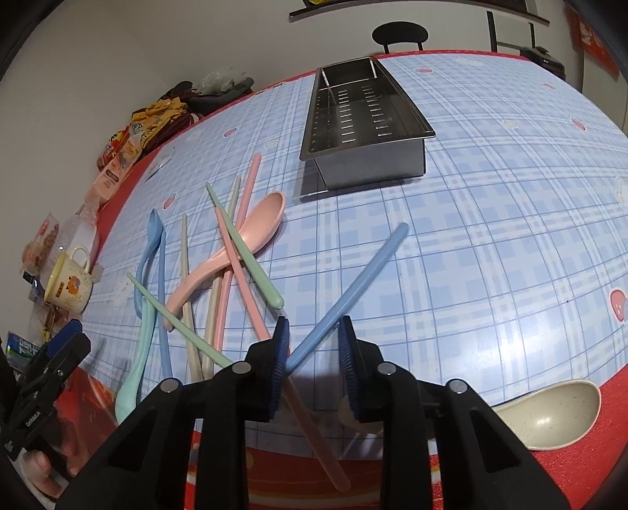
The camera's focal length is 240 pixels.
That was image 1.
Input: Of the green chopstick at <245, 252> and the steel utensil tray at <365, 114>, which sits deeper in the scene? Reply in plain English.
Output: Of the green chopstick at <245, 252> and the steel utensil tray at <365, 114>, the more distant from the viewpoint is the steel utensil tray.
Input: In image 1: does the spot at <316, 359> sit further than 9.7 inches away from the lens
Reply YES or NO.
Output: NO.
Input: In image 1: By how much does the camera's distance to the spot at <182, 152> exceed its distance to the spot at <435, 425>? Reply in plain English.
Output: Seen from the camera, the spot at <182, 152> lies further off than the spot at <435, 425> by about 13.8 inches.
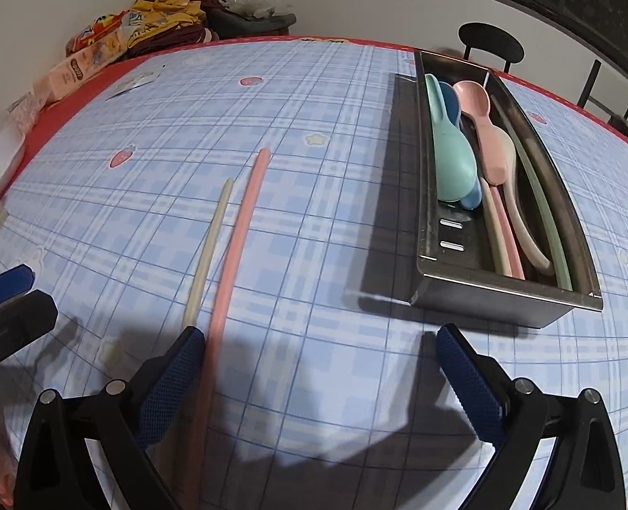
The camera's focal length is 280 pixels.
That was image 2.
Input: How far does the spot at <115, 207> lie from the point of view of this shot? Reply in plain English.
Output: The distance from the camera to the spot at <115, 207> comes out to 6.5 inches.
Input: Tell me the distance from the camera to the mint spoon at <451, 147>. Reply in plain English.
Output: The distance from the camera to the mint spoon at <451, 147> is 5.9 inches.
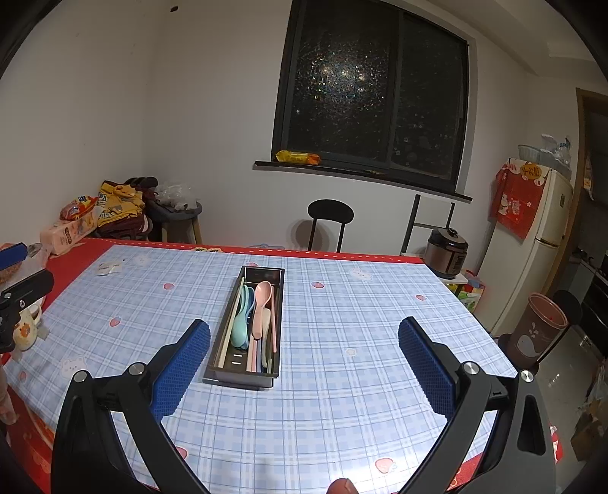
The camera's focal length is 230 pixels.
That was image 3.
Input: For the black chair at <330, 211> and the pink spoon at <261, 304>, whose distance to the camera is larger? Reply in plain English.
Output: Comparing how far the black chair at <330, 211> and the pink spoon at <261, 304> are from the camera, the farther is the black chair.
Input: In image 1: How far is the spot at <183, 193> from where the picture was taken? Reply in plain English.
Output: In camera coordinates, the spot at <183, 193> has a depth of 11.7 inches.
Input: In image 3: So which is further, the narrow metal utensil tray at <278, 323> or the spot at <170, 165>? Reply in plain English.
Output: Between the narrow metal utensil tray at <278, 323> and the spot at <170, 165>, the greater distance from the camera belongs to the spot at <170, 165>.
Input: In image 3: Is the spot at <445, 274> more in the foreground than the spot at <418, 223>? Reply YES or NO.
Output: YES.
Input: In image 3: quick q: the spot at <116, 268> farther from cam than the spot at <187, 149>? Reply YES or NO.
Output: NO.
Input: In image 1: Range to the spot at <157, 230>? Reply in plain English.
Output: The image puts the spot at <157, 230> at a depth of 9.8 inches.
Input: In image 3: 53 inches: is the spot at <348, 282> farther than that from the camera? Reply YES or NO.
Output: NO.
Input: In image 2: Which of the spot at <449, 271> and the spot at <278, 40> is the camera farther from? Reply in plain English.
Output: When the spot at <449, 271> and the spot at <278, 40> are compared by camera distance, the farther is the spot at <278, 40>.
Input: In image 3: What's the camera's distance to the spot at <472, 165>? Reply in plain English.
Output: The camera sees the spot at <472, 165> at a depth of 52.0 inches.
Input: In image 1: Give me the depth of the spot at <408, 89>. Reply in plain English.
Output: The scene depth at the spot at <408, 89> is 9.8 inches.
